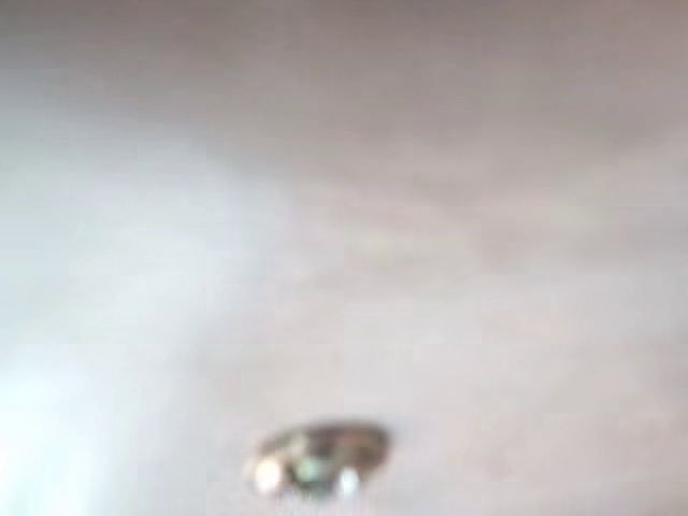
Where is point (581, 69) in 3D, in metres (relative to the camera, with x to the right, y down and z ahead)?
(0.069, -0.056, 0.093)

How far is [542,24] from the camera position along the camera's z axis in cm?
8.7

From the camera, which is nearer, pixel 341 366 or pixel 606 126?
pixel 606 126

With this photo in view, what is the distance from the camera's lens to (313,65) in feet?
0.295

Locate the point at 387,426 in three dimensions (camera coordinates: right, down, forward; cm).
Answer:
(2.8, 7.2, 16.2)

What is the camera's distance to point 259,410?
5.98 inches

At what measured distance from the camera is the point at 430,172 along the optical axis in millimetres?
108

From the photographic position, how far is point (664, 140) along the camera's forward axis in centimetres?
10.2

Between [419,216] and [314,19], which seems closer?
[314,19]

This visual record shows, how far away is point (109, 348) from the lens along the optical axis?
0.423 feet

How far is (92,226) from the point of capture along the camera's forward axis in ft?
0.349

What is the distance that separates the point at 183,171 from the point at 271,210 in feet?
0.091

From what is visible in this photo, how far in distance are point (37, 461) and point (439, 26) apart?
0.226 meters

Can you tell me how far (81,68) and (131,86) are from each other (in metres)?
0.012

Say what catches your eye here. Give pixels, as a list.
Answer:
- small metal fitting [317,461]

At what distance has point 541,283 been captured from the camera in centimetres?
13.0

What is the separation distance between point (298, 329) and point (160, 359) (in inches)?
2.17
